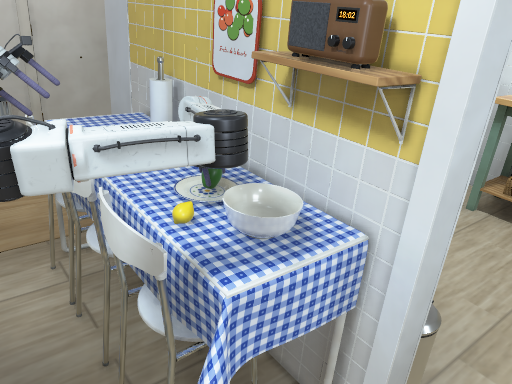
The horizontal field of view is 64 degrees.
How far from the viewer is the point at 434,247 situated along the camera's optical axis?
108.2 cm

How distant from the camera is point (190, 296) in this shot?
1.03 meters

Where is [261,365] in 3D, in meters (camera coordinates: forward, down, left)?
(1.665, 0.701, -0.022)

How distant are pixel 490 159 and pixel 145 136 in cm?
304.7

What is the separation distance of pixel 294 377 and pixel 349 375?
32.1 cm

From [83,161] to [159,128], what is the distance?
134mm

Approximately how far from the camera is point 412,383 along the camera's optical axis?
149.6 centimetres

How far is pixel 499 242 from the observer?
2.79 m

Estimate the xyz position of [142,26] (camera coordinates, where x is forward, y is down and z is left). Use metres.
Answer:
(2.064, -0.828, 0.568)

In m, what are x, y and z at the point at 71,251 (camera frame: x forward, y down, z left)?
(1.800, 0.260, 0.805)

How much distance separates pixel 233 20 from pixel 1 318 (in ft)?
5.18

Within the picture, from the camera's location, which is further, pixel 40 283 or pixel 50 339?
pixel 40 283

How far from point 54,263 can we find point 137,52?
117.9cm

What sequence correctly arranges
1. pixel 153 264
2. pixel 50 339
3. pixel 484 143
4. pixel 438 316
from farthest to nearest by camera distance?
pixel 484 143 > pixel 50 339 > pixel 438 316 > pixel 153 264

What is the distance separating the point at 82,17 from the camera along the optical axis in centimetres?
367.7

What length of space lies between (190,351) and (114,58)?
190.3 centimetres

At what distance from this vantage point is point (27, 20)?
11.210ft

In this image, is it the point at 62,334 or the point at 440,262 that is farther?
the point at 62,334

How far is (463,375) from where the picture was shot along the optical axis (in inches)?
66.98

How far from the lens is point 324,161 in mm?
1267

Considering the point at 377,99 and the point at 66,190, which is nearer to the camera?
the point at 66,190

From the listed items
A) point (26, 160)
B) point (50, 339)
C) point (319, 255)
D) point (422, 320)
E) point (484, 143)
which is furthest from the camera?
point (484, 143)

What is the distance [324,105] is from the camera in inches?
48.16
